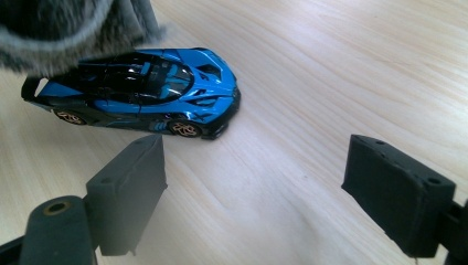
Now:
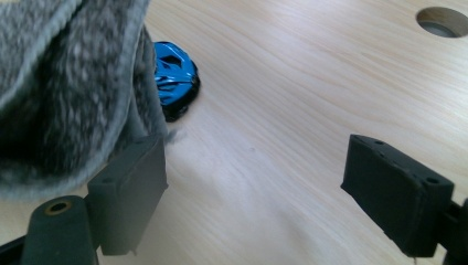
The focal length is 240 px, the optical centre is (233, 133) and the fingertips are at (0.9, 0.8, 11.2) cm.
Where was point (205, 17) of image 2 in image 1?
[240, 18]
